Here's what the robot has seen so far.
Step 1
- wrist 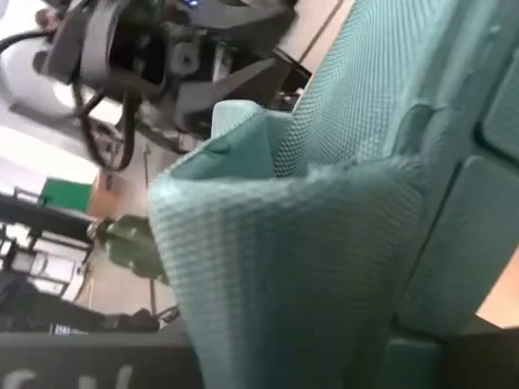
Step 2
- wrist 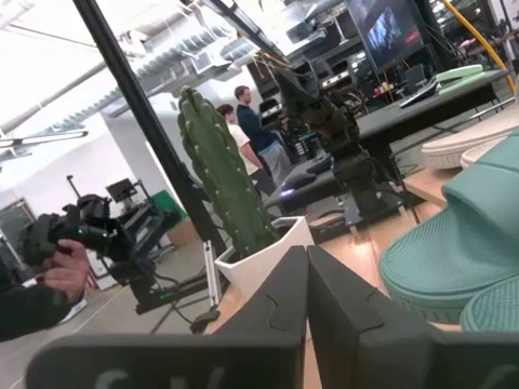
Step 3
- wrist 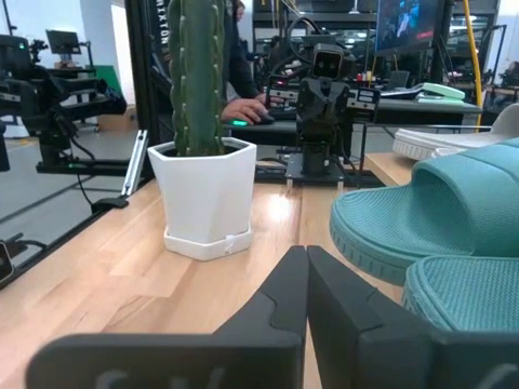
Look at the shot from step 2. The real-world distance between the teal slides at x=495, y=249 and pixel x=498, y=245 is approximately 0.002 m.
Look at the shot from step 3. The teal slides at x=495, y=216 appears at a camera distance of 0.144 m.
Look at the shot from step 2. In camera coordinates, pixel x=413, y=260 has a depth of 0.199 m.
